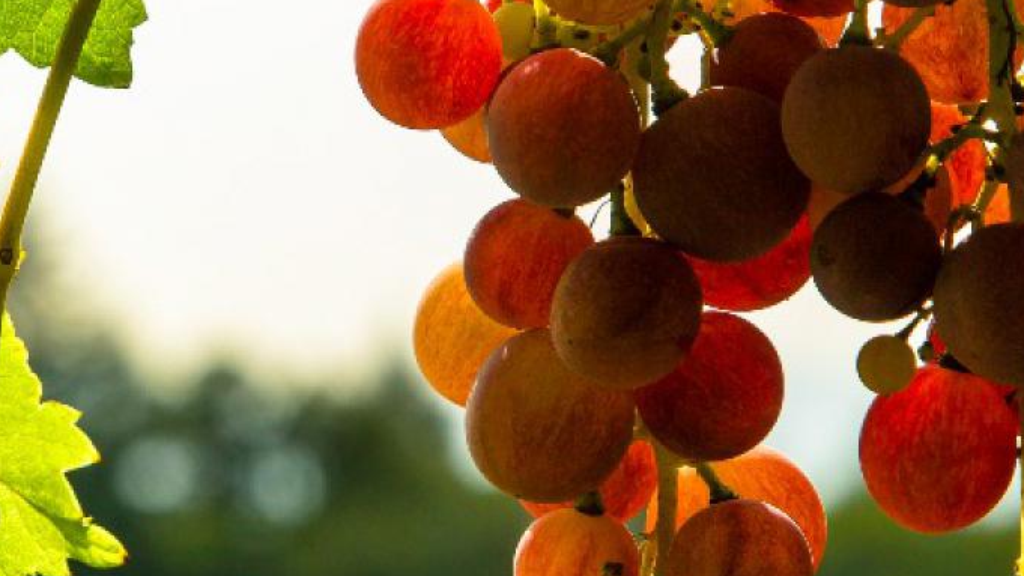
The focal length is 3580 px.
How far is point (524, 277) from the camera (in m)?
0.369
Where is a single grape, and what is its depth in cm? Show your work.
Position in the image: (721, 176)
Edge pixels: (666, 112), (775, 245)
Size in the image = √((775 - 666)² + (245 - 112)²) = 172 px
True size ≈ 1.7 cm
Depth = focal length × true size / size in the image = 3580 × 1.7 / 172 = 35.4 cm
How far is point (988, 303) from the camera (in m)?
0.344
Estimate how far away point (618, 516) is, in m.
0.400
